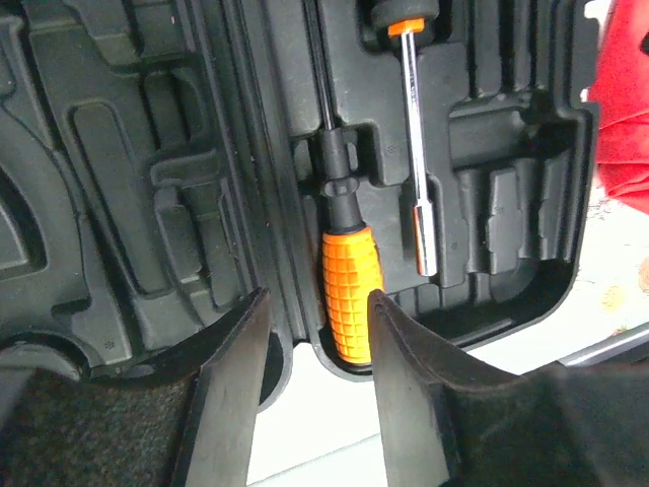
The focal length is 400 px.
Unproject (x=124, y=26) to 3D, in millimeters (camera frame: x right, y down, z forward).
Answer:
(-66, -72, 126)

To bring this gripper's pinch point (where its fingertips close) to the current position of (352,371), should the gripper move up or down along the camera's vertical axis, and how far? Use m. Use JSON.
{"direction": "down", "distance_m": 0.037}

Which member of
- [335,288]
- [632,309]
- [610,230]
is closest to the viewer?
[335,288]

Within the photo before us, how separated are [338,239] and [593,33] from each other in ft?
0.448

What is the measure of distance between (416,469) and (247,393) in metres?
0.052

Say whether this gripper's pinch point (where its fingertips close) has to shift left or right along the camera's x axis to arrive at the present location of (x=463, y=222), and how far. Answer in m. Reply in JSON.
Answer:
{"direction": "right", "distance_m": 0.067}

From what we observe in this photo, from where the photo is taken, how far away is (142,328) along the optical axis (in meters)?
0.165

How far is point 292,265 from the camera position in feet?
0.537

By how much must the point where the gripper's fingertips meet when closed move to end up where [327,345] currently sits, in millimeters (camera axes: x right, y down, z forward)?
(4, 25, 28)

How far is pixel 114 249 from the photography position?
154 millimetres

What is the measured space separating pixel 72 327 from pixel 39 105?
0.273 ft

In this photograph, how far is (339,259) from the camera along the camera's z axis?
164 mm

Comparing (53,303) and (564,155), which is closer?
(53,303)

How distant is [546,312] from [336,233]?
0.121 metres

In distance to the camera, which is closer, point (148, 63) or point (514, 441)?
point (514, 441)

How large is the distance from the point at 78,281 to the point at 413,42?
0.161 meters

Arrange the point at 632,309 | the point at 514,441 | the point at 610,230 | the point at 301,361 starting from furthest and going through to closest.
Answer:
the point at 632,309, the point at 610,230, the point at 301,361, the point at 514,441

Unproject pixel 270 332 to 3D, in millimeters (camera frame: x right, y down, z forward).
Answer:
(-24, 35, 167)

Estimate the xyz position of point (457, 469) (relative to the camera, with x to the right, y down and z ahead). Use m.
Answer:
(0.020, 0.034, 0.060)

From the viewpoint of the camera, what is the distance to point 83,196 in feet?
0.475

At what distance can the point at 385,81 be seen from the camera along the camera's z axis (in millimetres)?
152

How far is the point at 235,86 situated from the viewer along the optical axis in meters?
0.139

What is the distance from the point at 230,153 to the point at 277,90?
2.9 centimetres

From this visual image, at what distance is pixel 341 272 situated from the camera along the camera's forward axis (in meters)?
0.165

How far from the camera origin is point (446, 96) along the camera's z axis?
0.527ft

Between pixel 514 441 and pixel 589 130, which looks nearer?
pixel 514 441

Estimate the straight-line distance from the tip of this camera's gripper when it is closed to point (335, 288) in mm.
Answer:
20
